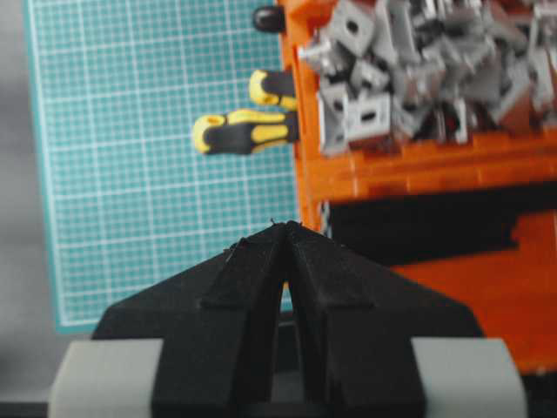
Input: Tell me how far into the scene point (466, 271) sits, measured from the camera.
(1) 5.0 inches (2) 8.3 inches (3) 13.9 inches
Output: 3
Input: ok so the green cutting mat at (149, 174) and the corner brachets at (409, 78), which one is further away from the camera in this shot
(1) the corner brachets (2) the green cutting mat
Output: 2
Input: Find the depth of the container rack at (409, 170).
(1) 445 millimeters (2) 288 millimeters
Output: 2
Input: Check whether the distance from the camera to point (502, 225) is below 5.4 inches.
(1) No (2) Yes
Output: 1
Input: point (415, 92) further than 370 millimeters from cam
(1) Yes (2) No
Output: 2
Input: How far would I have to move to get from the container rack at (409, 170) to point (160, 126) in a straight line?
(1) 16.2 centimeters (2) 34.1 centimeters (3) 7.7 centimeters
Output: 2
